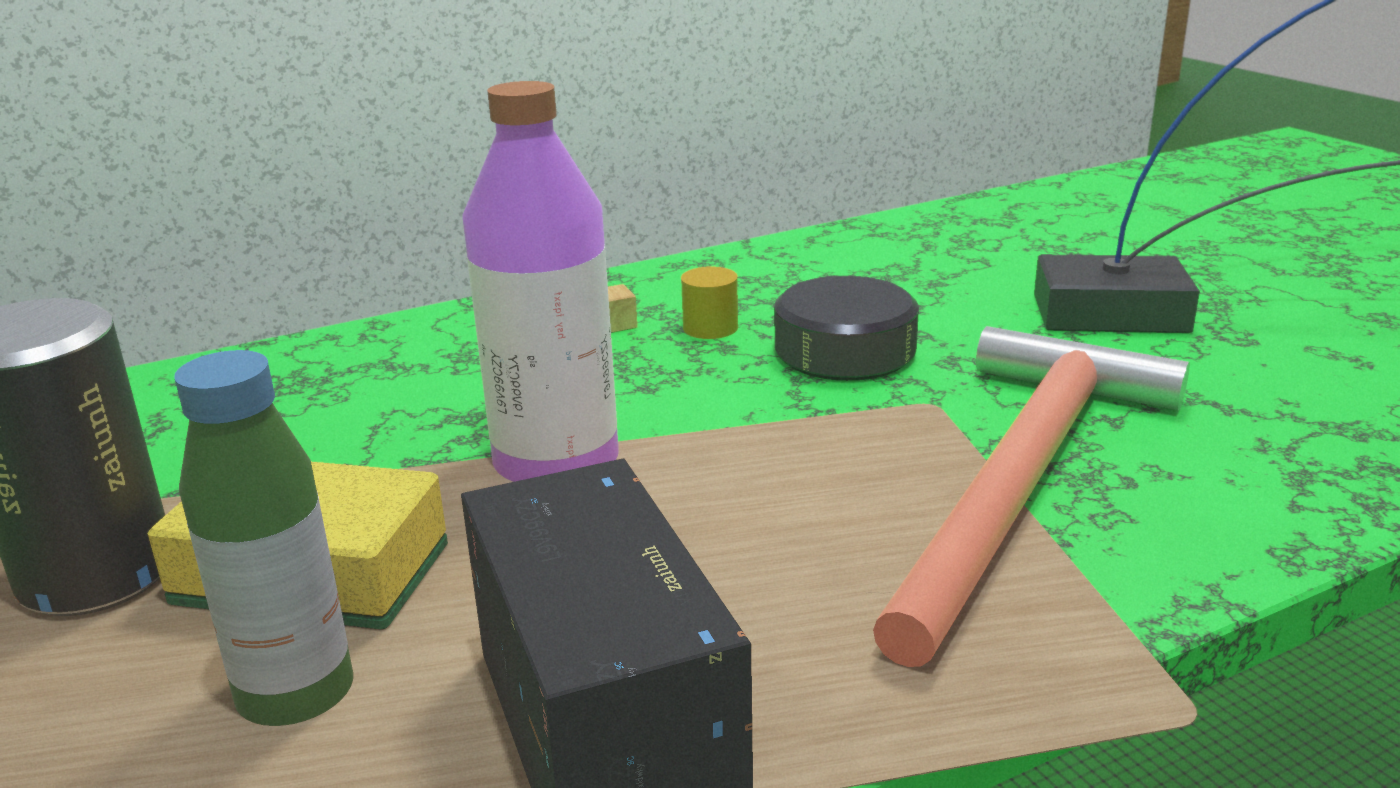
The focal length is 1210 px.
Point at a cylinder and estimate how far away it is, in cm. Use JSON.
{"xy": [709, 302], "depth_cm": 74.2}
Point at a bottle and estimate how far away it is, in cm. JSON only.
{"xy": [539, 294], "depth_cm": 55.2}
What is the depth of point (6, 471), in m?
0.477
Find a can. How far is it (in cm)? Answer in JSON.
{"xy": [71, 462], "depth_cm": 48.3}
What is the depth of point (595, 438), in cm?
59.7
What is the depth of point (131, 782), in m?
0.425
